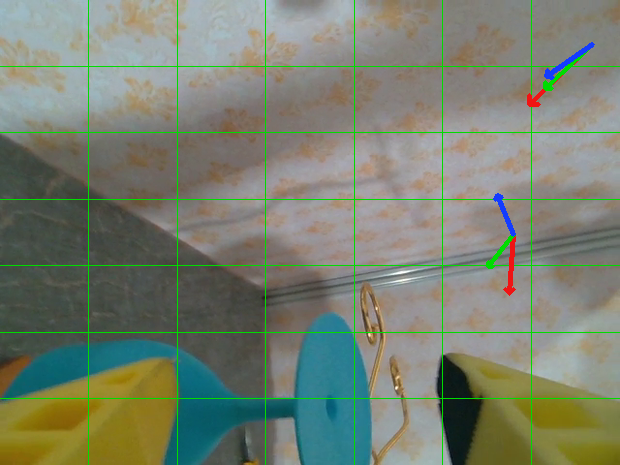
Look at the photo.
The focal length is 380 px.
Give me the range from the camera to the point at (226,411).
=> 16.9 centimetres
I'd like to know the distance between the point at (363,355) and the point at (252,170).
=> 53.5 centimetres
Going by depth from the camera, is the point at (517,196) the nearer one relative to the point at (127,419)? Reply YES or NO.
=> NO
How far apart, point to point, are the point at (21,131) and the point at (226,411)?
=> 38.2 centimetres
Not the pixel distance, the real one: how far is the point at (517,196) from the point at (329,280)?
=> 44.6 centimetres
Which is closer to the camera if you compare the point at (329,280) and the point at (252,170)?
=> the point at (252,170)
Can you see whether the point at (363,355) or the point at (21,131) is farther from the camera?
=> the point at (363,355)
